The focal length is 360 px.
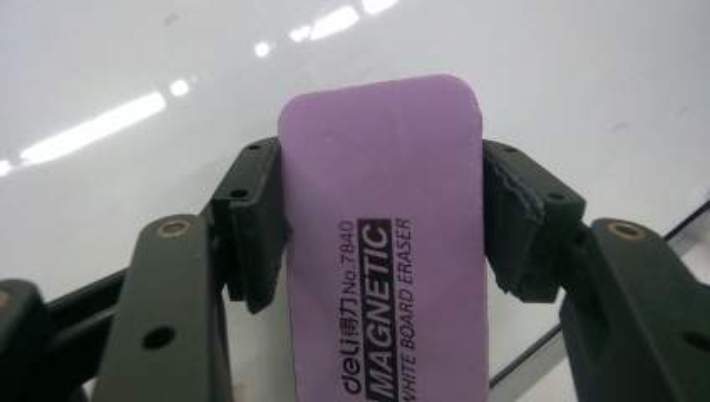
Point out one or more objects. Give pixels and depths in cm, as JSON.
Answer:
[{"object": "purple eraser", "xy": [385, 226], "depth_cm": 9.4}]

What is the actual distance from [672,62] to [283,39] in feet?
0.581

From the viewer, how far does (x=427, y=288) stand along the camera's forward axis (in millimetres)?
93

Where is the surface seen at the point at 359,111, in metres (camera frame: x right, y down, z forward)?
(0.001, -0.023, 0.094)

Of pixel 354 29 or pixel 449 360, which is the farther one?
pixel 354 29

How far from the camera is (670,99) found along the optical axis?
167 millimetres

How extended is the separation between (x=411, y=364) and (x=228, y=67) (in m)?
0.100

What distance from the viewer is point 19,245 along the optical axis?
97 mm

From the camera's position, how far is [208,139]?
0.361 ft

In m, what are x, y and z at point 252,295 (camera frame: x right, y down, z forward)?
(-0.024, 0.022, 0.083)

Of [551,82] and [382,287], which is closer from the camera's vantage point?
[382,287]

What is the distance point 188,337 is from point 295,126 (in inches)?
2.40

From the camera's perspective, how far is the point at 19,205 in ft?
0.320

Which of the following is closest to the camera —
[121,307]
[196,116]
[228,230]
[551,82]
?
[121,307]

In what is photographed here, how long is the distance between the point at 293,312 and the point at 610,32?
172 mm

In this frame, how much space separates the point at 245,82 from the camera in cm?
11.2

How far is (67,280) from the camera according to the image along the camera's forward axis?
0.100 m

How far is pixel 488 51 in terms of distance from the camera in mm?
137
